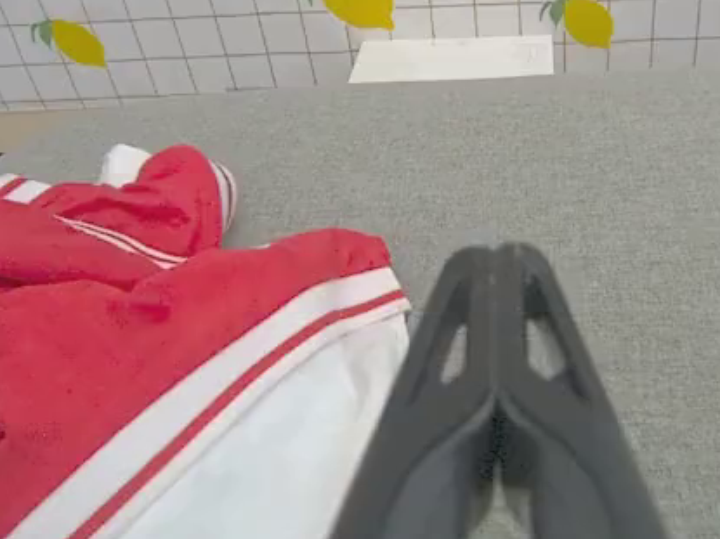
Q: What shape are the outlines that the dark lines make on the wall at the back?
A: Squares, like a grid
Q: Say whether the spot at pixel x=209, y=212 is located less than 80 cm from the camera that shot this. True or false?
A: true
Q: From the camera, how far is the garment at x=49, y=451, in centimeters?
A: approximately 20.6 cm
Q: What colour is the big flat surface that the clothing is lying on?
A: The surface is grey.
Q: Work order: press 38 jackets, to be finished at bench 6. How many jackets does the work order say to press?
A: The work order says to press 38 jackets.
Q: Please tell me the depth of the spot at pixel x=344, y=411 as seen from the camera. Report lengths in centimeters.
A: approximately 24.8 cm
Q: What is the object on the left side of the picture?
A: It is a crumpled piece of clothing with striped trim.
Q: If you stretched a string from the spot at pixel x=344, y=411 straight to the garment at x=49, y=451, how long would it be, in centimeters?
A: approximately 7.9 cm
